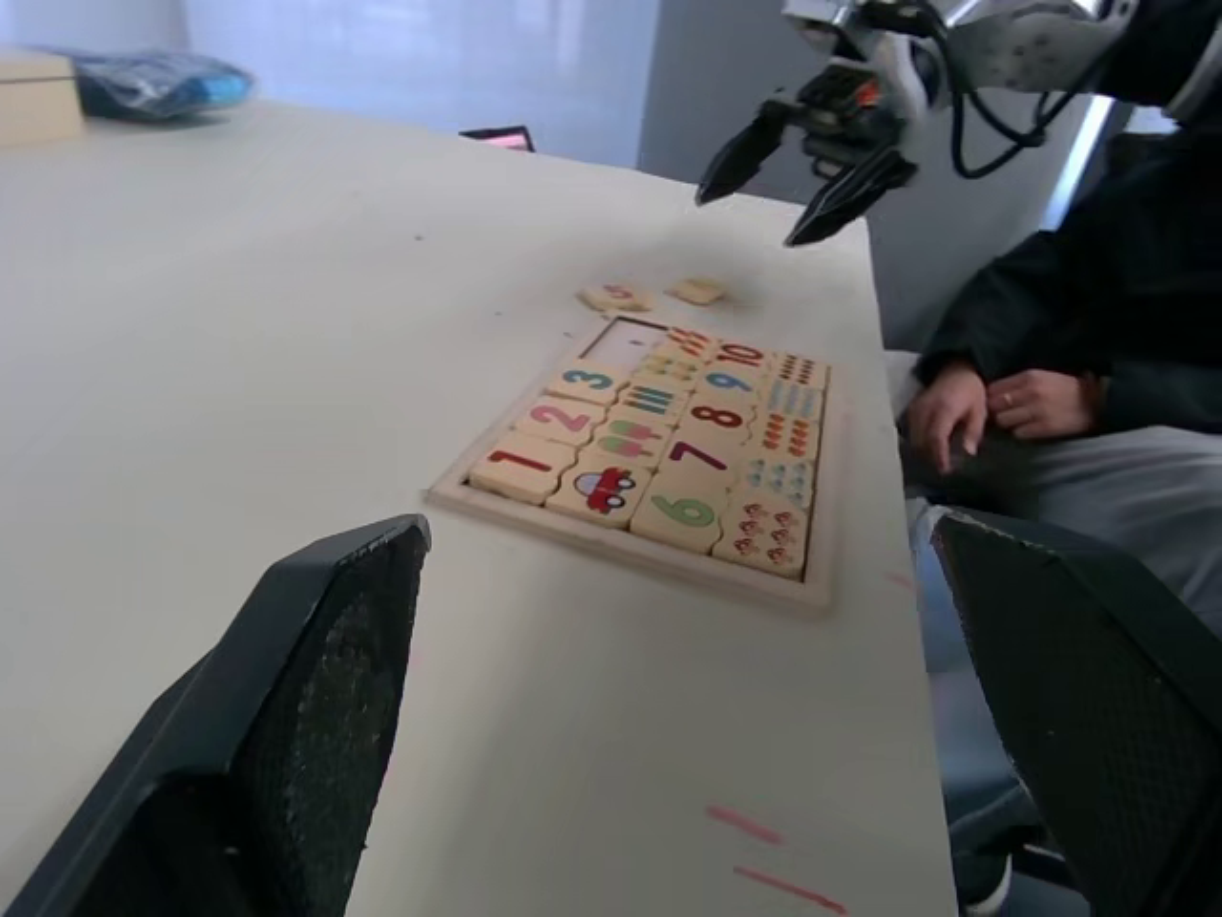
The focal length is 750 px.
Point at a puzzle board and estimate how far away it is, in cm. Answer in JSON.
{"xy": [673, 449], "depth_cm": 28.5}
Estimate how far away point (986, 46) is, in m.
0.406
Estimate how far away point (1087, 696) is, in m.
0.070
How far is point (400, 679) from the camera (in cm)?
8.9
